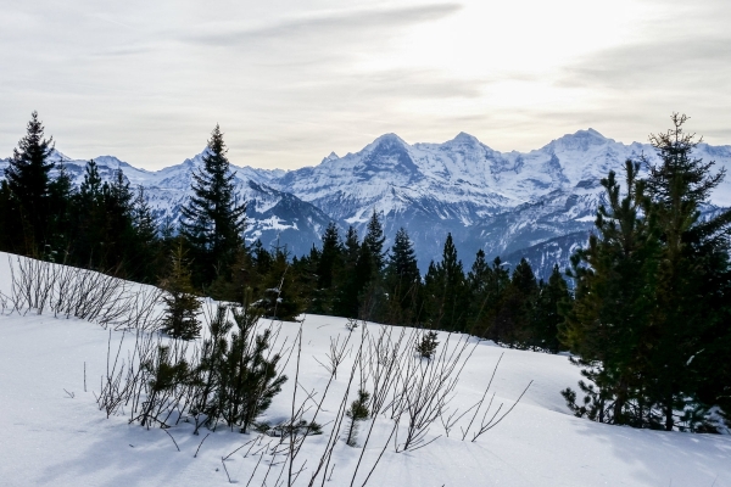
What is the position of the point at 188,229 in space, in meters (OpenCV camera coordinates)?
(-9.49, -0.75, 26.00)

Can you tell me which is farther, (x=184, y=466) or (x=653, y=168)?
(x=653, y=168)

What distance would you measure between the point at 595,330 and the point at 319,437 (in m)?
6.63

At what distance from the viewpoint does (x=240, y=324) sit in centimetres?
320

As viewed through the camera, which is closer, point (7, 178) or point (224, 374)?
point (224, 374)

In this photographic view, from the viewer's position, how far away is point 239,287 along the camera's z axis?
15.1 meters

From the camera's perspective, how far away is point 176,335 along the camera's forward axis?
6.47m

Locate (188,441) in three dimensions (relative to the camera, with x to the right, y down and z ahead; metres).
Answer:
(-1.03, 1.15, 2.82)

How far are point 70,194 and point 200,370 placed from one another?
32.7 m

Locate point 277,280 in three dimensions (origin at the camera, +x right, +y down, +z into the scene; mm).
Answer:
(-2358, 992, 12961)

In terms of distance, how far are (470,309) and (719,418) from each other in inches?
911

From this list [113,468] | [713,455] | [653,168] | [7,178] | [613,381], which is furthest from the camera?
[7,178]

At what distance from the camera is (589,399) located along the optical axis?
28.2 ft

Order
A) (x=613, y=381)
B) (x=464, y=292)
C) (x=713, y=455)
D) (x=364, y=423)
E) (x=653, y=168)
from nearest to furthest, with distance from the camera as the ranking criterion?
(x=364, y=423) < (x=713, y=455) < (x=613, y=381) < (x=653, y=168) < (x=464, y=292)

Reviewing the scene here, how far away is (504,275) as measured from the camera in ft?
118

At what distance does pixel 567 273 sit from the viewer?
954cm

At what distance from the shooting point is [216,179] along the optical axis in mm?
26453

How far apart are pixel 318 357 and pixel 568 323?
520cm

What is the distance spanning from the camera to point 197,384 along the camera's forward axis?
10.2 feet

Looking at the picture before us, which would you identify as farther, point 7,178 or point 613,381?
point 7,178

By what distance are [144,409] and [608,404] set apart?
9.01 metres

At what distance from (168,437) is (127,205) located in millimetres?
24849

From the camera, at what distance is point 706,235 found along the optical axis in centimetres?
1047
